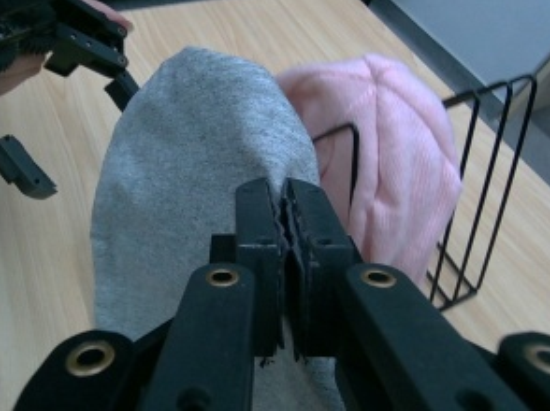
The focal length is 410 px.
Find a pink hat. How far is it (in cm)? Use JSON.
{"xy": [363, 92], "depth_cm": 22.2}
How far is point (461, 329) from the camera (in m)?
0.350
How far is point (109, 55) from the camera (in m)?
0.271
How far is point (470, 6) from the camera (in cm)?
139.3
